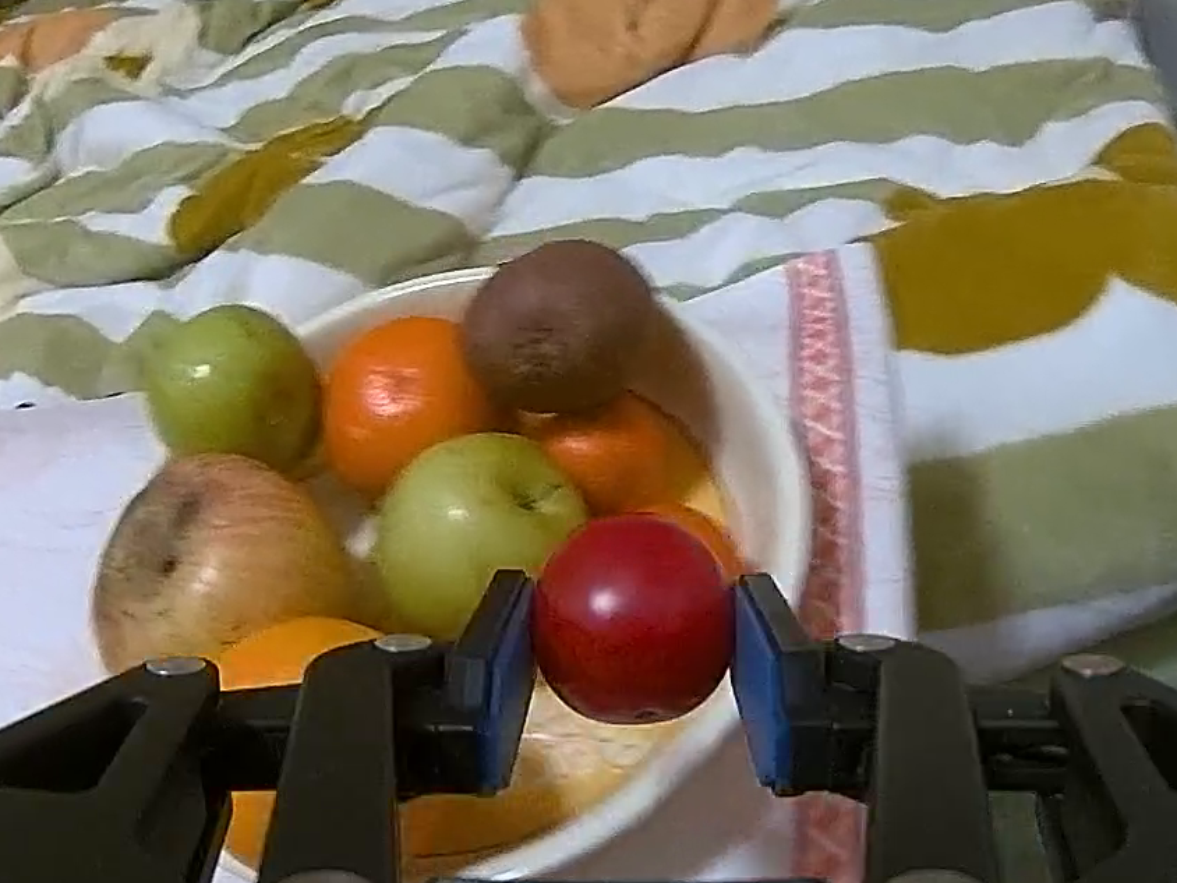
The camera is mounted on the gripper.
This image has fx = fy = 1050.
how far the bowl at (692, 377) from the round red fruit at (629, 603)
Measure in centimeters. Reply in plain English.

~16.6 centimetres

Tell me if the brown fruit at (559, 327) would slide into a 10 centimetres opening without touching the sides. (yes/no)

Yes.

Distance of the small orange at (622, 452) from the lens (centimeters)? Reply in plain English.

Depth: 27.6 centimetres.

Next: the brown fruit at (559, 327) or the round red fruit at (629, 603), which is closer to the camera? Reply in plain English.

Going with the round red fruit.

